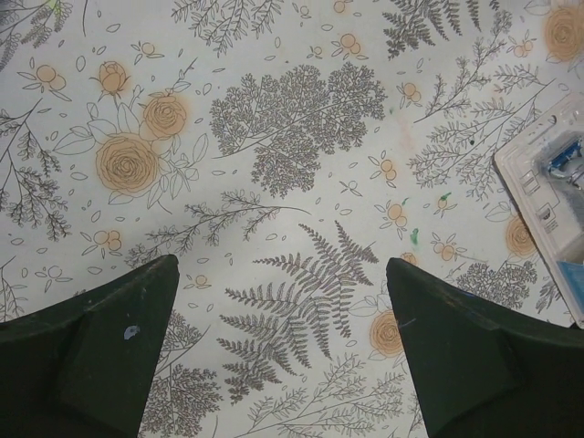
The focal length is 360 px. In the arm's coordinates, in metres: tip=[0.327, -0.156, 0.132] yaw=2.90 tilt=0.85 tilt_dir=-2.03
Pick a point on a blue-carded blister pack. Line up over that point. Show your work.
Blue-carded blister pack: at (540, 164)
Going straight down, the gripper lands at: (247, 238)
Offset right in the image ≈ 0.253 m
Offset up in the image ≈ 0.059 m
Image right, in the arm's axes = (cos(yaw), sin(yaw)) = (cos(2.90), sin(2.90)) = (-0.971, 0.239)
Image up, in the arm's axes = (-sin(yaw), cos(yaw)) = (-0.239, -0.971)
Move = offset right × image right + offset up × image up = 0.253 × (-0.971, 0.239) + 0.059 × (-0.239, -0.971) = (-0.260, 0.003) m
Target = tip + move = (0.327, -0.156) + (-0.260, 0.003) = (0.067, -0.153) m
Length of the move = √((-0.260)² + 0.003²) = 0.260 m
Already lined up (within 0.02 m)? 0.260 ≥ 0.02, so no
